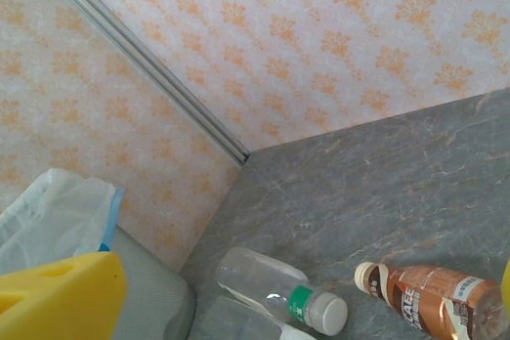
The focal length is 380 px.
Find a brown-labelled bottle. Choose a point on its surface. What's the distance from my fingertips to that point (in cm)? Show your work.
Where the fingertips would meet: at (314, 270), depth ≈ 9.3 cm
Brown-labelled bottle: at (441, 300), depth ≈ 31.4 cm
Forward = object depth − fingertip depth = 31.4 − 9.3 = 22.1 cm
Right of the fingertips ≈ 10.6 cm
Down from the fingertips ≈ 10.8 cm
Total distance = √(forward² + right² + down²) = √(22.1² + 10.6² + 10.8²) = 26.8 cm
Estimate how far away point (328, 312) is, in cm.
40.0
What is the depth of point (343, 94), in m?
0.689
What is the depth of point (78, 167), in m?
0.715
